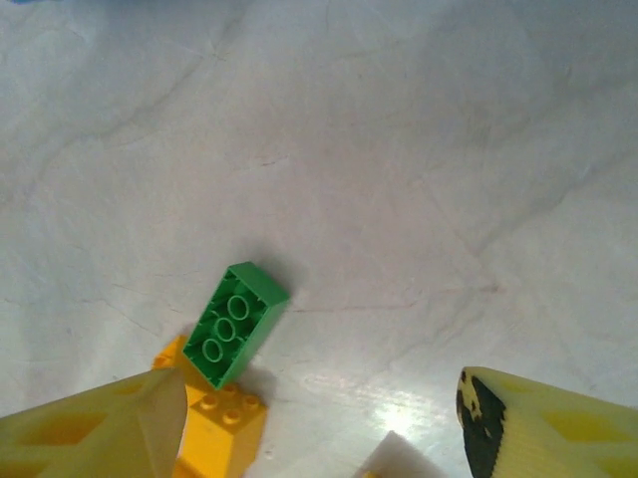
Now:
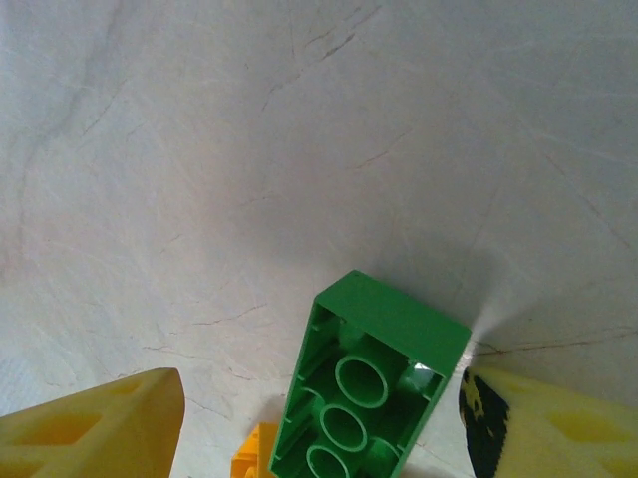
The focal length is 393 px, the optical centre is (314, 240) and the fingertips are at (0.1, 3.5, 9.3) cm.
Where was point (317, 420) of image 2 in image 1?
[214, 326]
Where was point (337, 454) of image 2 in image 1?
[219, 343]
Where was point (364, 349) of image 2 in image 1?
[243, 293]
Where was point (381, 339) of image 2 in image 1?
[249, 288]
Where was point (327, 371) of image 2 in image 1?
[224, 303]
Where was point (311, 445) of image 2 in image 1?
[208, 338]
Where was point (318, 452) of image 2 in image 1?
[210, 342]
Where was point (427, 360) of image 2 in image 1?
[264, 299]
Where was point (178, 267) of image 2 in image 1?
[156, 239]
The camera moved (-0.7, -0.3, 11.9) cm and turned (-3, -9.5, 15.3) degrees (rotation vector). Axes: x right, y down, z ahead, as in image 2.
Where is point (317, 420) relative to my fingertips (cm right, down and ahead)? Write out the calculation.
Same point in image 1: (214, 326)
Lens distortion: small
Without the rotation = (214, 326) rotated by (3, 9.5, -15.3) degrees = (304, 317)
Parallax in y = 317 - 420 = -103 px
Pixels from centre = 317 - 240 = 77 px
Depth = (focal length × move down - pixels from centre × move ahead) / parallax = (393 × (-0.3) - 77 × 11.9) / (-103) = (-117.9 - 916.3) / (-103) = -1034.2 / (-103) = 10.0 cm
Right of the camera = (x - centre x) × depth / focal length = (317 - 314) × 10.0 / 393 = 0.1 cm
Down from the camera = (y - centre y) × depth / focal length = (420 - 240) × 10.0 / 393 = 4.6 cm
From the fingertips = (right, down, depth) - fingertips = (0.1, 4.6, 10.0) - (0.1, 3.5, 9.3) = (0.0, 1.1, 0.7) cm
Between the fingers? maybe
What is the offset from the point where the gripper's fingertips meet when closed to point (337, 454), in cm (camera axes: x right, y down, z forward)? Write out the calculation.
Same point in image 1: (219, 343)
Lens distortion: small
Without the rotation = (219, 343) rotated by (3, 9.5, -15.3) degrees = (313, 332)
Parallax in y = 332 - 454 = -122 px
Pixels from centre = 332 - 240 = 92 px
Depth = (focal length × move down - pixels from centre × move ahead) / parallax = (393 × (-0.3) - 92 × 11.9) / (-122) = (-117.9 - 1094.8) / (-122) = -1212.7 / (-122) = 9.9 cm
Right of the camera = (x - centre x) × depth / focal length = (337 - 314) × 9.9 / 393 = 0.6 cm
Down from the camera = (y - centre y) × depth / focal length = (454 - 240) × 9.9 / 393 = 5.4 cm
From the fingertips = (right, down, depth) - fingertips = (0.6, 5.4, 9.9) - (0.1, 3.5, 9.3) = (0.5, 1.9, 0.6) cm
Between the fingers? no
